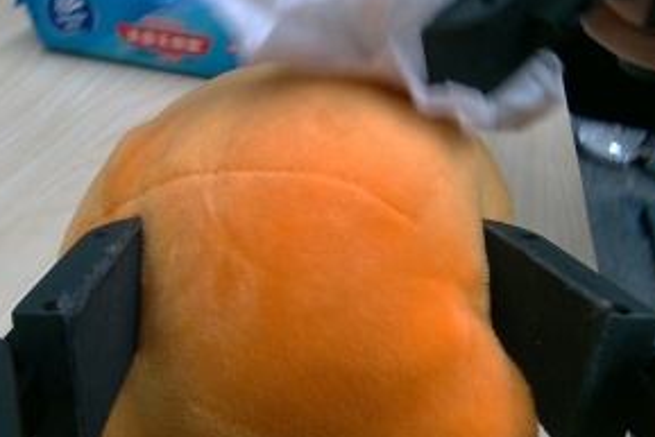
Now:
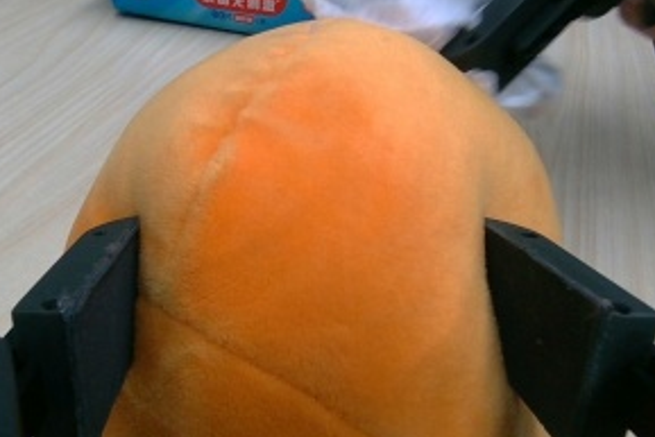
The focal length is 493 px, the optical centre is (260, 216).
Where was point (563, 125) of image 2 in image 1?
hidden
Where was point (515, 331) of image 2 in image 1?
on the gripper
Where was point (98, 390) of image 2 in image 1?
on the gripper
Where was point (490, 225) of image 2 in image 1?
on the gripper
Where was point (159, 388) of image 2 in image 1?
moved
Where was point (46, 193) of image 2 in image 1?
out of view
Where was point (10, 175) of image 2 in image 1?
out of view
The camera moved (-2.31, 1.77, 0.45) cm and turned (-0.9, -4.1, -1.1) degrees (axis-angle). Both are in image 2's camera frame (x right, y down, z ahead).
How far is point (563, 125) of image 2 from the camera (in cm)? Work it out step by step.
Match in image 1: hidden, so can't triangulate
Depth ≈ 26.4 cm
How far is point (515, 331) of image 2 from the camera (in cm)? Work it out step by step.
Match in image 1: it moves with the camera, so can't triangulate
Depth ≈ 8.1 cm
